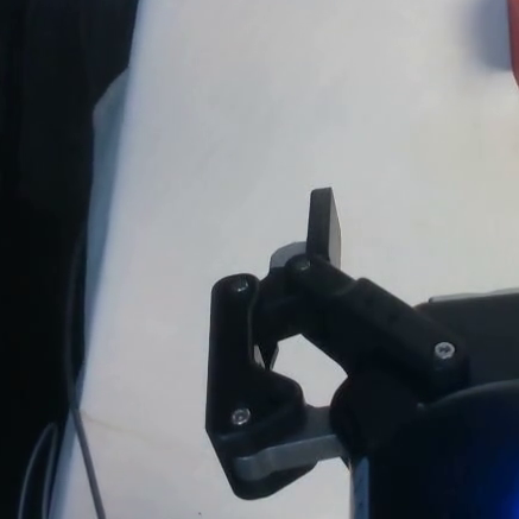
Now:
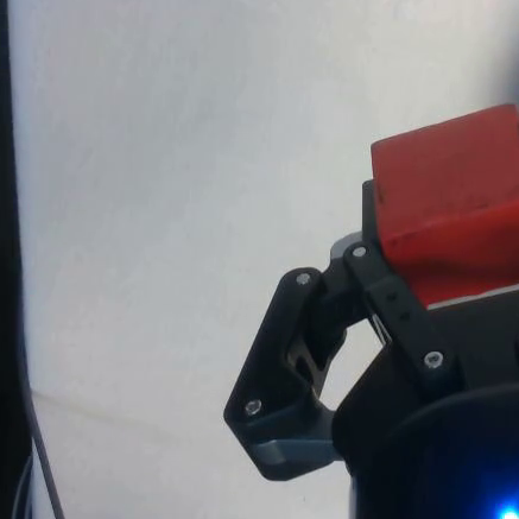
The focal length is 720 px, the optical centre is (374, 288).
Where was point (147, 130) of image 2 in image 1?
[256, 132]
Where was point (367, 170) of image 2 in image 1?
[464, 189]
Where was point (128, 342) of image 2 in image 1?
[194, 336]
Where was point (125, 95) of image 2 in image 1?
[241, 96]
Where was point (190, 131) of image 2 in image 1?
[298, 137]
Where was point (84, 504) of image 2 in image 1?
[117, 488]
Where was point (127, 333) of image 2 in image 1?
[194, 327]
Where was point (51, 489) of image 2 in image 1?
[87, 472]
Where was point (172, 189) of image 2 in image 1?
[268, 192]
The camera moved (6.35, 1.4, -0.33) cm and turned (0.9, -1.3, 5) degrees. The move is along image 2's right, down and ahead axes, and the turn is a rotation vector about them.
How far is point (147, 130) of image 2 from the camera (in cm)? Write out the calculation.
In image 1: (256, 132)
Lens distortion: small
Without the rotation = (256, 132) rotated by (-0.9, 1.3, -5) degrees = (260, 154)
Parallax in x = 260 - 147 = 113 px
Pixels from centre = 260 - 374 = -114 px
Depth = (focal length * move right - pixels from centre * move ahead) / parallax = (720 * 6.35 - (-114) * (-0.33)) / 113 = (4572 - 37.62) / 113 = 4534.38 / 113 = 40.1 cm
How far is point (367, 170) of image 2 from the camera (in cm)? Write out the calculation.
In image 1: (464, 189)
Lens distortion: small
Without the rotation = (464, 189) rotated by (-0.9, 1.3, -5) degrees = (472, 192)
Parallax in x = 472 - 367 = 105 px
Pixels from centre = 472 - 374 = 98 px
Depth = (focal length * move right - pixels from centre * move ahead) / parallax = (720 * 6.35 - 98 * (-0.33)) / 105 = (4572 - (-32.34)) / 105 = 4604.34 / 105 = 43.9 cm
